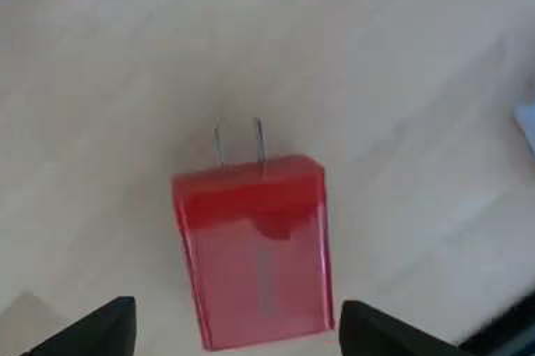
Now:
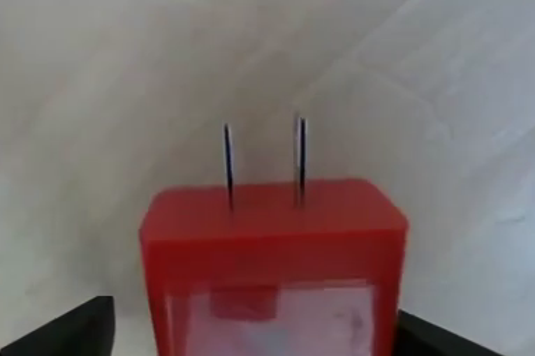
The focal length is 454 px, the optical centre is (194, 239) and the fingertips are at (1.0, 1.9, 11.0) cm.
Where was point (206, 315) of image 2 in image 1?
[214, 241]
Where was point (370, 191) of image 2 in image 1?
[302, 163]
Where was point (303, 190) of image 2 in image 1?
[263, 165]
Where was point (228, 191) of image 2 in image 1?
[217, 166]
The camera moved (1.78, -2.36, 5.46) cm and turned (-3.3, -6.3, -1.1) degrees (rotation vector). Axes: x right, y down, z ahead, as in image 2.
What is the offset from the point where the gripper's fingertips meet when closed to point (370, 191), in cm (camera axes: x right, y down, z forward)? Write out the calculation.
Match in image 1: (302, 163)
Lens distortion: small
Without the rotation = (302, 163) rotated by (3.3, 6.3, 1.1) degrees = (360, 135)
Parallax in y = 135 − 191 = -56 px
Pixels from centre = 135 − 239 = -104 px
Depth = (focal length × move down − pixels from centre × move ahead) / parallax = (454 × (-2.36) − (-104) × 5.46) / (-56) = (-1071.44 − (-567.84)) / (-56) = -503.6 / (-56) = 9.0 cm
Right of the camera = (x − centre x) × depth / focal length = (370 − 194) × 9.0 / 454 = 3.5 cm
Down from the camera = (y − centre y) × depth / focal length = (191 − 239) × 9.0 / 454 = -1.0 cm
From the fingertips = (right, down, depth) − fingertips = (3.5, -1.0, 9.0) − (1.0, 1.9, 11.0) = (2.5, -2.9, -2.0) cm
Would closing now pinch that exact spot? no
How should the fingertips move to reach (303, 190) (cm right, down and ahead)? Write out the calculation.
Match in image 1: (263, 165)
Lens distortion: small
Without the rotation = (263, 165) rotated by (3.3, 6.3, 1.1) degrees = (318, 138)
Parallax in y = 138 − 190 = -52 px
Pixels from centre = 138 − 239 = -101 px
Depth = (focal length × move down − pixels from centre × move ahead) / parallax = (454 × (-2.36) − (-101) × 5.46) / (-52) = (-1071.44 − (-551.46)) / (-52) = -519.98 / (-52) = 10.0 cm
Right of the camera = (x − centre x) × depth / focal length = (303 − 194) × 10.0 / 454 = 2.4 cm
Down from the camera = (y − centre y) × depth / focal length = (190 − 239) × 10.0 / 454 = -1.1 cm
From the fingertips = (right, down, depth) − fingertips = (2.4, -1.1, 10.0) − (1.0, 1.9, 11.0) = (1.4, -3.0, -1.0) cm
Would closing now pinch that exact spot? no
